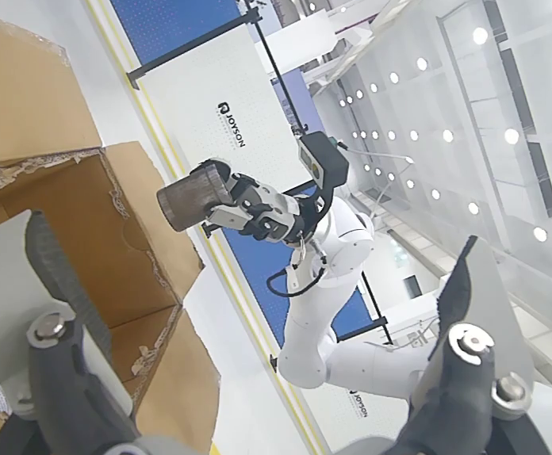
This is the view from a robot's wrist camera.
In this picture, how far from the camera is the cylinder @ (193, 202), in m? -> 0.41
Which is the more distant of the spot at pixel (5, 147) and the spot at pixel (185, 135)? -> spot at pixel (185, 135)
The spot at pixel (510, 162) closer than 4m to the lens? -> No.
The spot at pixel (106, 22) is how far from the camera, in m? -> 2.96
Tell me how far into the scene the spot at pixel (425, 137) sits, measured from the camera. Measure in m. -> 7.05
